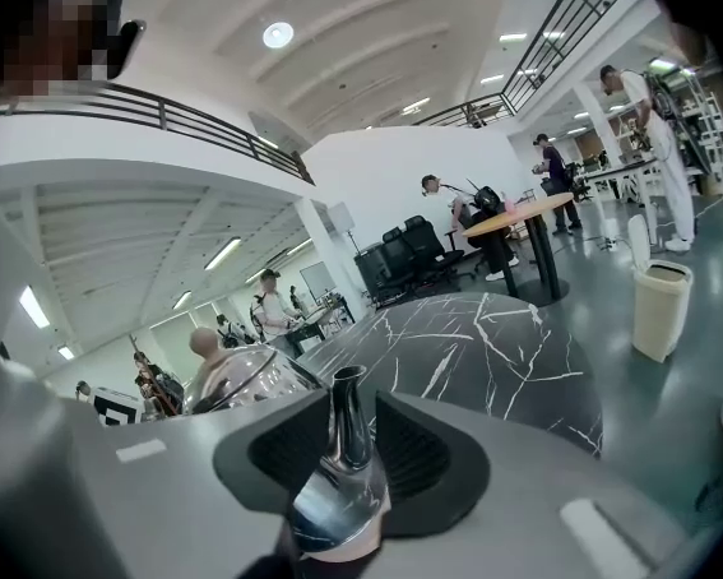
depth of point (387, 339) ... 1.7 ft.
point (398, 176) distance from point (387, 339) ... 12.2 ft.
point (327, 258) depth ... 10.4 ft.
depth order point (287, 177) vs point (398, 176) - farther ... Point (398, 176).
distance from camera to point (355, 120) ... 19.5 ft.
